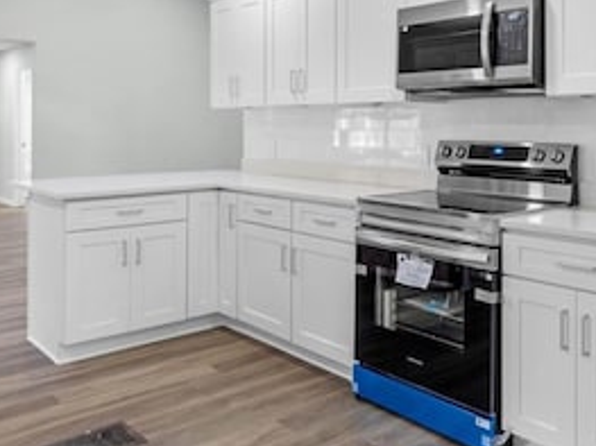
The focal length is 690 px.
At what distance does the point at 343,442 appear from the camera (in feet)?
9.28

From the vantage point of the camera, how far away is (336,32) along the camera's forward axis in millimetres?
3778

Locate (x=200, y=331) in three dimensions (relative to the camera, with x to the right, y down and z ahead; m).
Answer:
(-0.56, 0.62, 4.27)

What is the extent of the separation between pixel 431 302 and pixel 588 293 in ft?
2.35

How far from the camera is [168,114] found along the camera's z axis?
9570 mm

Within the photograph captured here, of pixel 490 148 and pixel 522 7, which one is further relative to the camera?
pixel 490 148

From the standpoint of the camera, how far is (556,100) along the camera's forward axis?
2.98 metres

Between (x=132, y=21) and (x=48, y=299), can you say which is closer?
(x=48, y=299)

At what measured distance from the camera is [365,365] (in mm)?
3144

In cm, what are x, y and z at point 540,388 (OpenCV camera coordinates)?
(87, 58, 249)

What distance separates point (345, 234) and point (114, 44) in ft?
22.6

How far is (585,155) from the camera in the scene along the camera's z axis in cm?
290

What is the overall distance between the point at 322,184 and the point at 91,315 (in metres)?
1.44

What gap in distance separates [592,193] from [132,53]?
299 inches

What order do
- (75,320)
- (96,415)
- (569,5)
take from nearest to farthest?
(569,5)
(96,415)
(75,320)

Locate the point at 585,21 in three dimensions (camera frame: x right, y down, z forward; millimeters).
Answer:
(1143, -798, 2566)

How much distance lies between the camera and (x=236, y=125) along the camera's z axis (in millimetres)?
9955

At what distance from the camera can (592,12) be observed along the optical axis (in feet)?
8.33

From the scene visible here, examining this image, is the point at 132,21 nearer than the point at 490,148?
No

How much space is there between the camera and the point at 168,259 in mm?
4012

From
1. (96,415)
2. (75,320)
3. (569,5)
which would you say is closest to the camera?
(569,5)

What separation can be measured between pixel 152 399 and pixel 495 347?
1593 millimetres

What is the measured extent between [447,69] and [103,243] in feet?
6.58
